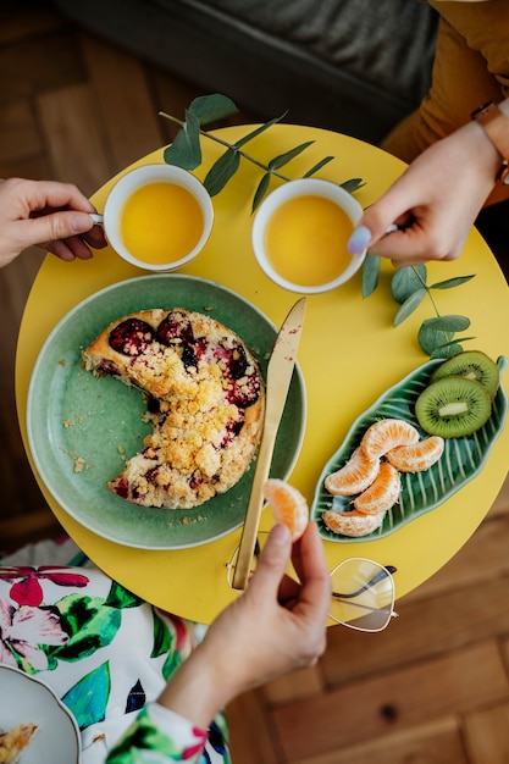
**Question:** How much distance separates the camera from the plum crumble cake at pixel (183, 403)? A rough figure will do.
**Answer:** approx. 88cm

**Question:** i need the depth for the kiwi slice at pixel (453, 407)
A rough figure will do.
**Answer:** approx. 89cm

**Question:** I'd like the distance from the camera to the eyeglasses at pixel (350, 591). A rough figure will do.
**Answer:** approx. 90cm

